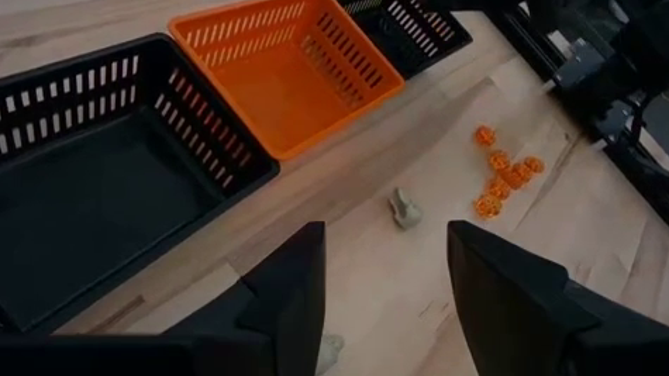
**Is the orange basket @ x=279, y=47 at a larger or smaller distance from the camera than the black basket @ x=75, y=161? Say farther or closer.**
farther

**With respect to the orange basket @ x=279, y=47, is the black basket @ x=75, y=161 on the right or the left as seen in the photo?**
left

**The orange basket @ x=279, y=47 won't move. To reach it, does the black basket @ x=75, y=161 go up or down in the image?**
up

